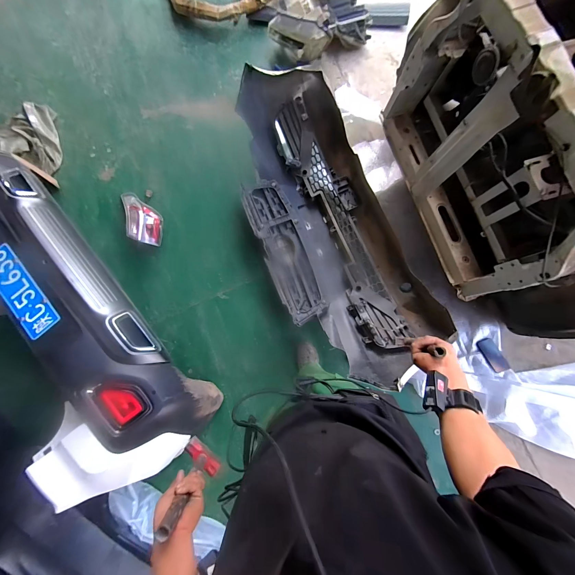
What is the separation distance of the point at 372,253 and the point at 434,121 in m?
0.630

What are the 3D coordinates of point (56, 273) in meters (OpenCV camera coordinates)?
(-0.921, -0.054, 1.024)

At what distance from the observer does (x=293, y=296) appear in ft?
4.382

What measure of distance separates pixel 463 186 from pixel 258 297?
1.082 m

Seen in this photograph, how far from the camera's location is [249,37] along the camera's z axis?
1.600m

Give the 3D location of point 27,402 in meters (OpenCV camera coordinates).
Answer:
(-1.098, 0.488, 1.086)

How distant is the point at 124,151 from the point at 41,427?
1515 millimetres

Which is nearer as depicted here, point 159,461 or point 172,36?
point 159,461

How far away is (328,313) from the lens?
1347 millimetres

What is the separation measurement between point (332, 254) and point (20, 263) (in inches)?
55.49

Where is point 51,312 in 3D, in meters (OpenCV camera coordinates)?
(-0.950, 0.100, 1.036)

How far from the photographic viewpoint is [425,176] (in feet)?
3.476

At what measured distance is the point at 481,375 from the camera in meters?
1.293

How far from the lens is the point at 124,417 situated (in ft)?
3.149

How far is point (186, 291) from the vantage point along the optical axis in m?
1.471

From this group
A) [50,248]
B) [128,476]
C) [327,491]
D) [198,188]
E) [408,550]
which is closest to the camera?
[408,550]

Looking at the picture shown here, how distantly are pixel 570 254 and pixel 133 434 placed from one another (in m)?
1.537

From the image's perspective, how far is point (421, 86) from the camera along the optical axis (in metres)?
1.077

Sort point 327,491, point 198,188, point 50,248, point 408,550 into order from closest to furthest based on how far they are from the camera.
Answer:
point 408,550 < point 327,491 < point 50,248 < point 198,188

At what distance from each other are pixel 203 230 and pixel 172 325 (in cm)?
57.8

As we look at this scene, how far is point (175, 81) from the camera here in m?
1.606

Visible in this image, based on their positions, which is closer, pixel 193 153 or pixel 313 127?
pixel 313 127

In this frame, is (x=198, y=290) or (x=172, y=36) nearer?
(x=198, y=290)
